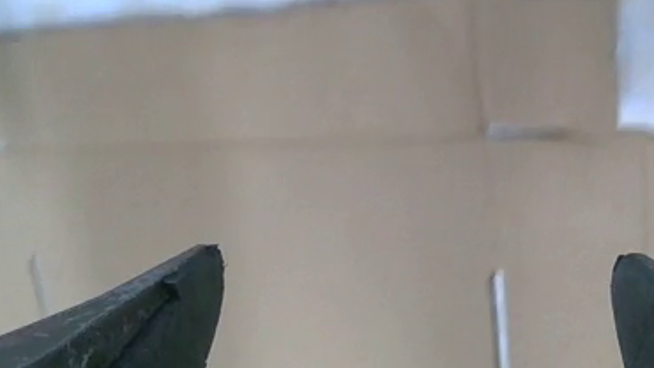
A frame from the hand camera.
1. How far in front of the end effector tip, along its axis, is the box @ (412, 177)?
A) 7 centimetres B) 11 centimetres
B
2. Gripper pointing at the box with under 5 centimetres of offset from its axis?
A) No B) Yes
A
